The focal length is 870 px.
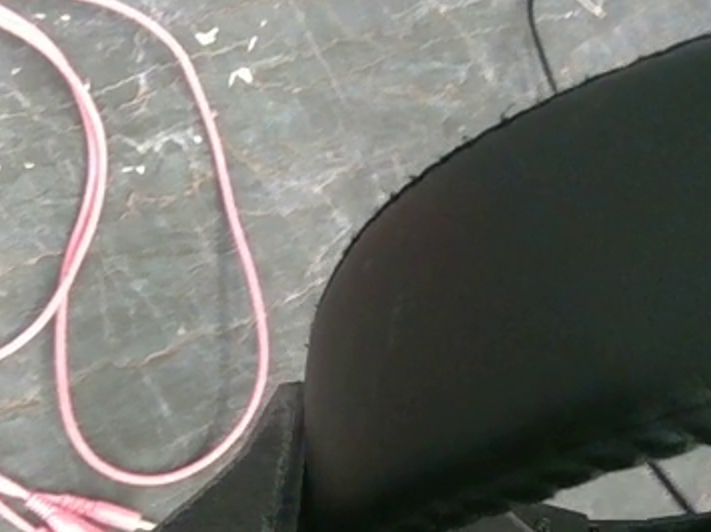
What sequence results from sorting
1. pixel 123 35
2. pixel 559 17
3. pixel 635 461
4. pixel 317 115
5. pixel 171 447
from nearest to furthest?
pixel 635 461, pixel 171 447, pixel 123 35, pixel 317 115, pixel 559 17

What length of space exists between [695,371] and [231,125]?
1.213 feet

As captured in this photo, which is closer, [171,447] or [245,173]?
[171,447]

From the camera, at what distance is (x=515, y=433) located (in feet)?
0.223

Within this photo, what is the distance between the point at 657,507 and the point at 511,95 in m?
0.246

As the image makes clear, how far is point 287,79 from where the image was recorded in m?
0.432

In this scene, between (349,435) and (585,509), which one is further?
(585,509)

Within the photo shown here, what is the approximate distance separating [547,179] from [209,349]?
0.328 meters

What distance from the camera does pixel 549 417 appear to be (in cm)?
6.6

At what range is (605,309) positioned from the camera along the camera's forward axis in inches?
2.60

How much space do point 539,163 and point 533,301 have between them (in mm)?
13

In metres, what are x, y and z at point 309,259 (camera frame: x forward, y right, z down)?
(0.418, -0.022, -0.003)

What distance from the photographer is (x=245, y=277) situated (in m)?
0.402

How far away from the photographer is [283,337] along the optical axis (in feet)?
1.327

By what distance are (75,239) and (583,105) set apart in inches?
12.85

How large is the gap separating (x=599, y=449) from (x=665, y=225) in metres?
0.018

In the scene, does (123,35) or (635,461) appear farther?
(123,35)

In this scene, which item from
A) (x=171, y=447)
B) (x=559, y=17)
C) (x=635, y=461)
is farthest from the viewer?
(x=559, y=17)

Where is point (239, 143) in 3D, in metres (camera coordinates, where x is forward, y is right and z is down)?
(0.414, -0.055, -0.058)

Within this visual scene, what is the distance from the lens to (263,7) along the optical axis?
43.4 cm

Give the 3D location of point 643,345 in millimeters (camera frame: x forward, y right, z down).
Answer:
(64, 21, 6)

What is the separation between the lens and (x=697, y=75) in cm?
7.1

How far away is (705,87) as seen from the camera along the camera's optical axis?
0.228 feet
